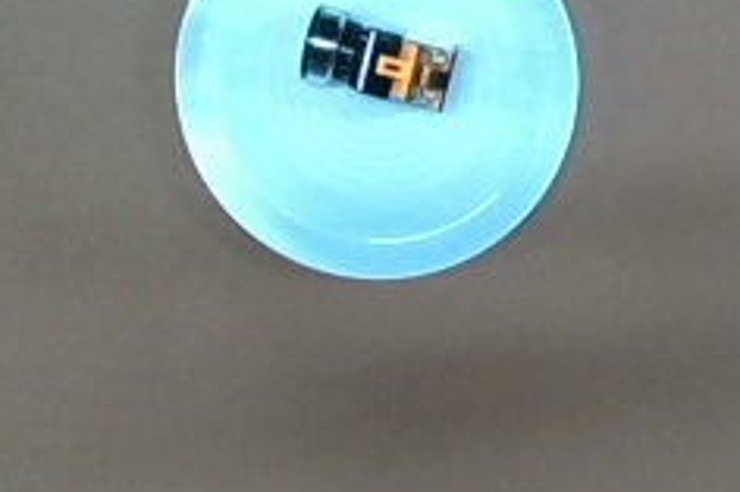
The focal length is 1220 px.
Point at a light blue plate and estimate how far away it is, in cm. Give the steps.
Position in the image: (355, 186)
Opposite edges: (177, 78), (578, 78)
Apparent size = 578 - 177 = 401 px
Real size ≈ 18.4 cm
Depth = focal length * real size / apparent size = 1220 * 18.4 / 401 = 56.0 cm
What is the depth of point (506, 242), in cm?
59.3
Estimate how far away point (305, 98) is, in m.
0.57
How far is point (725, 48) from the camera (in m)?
0.58
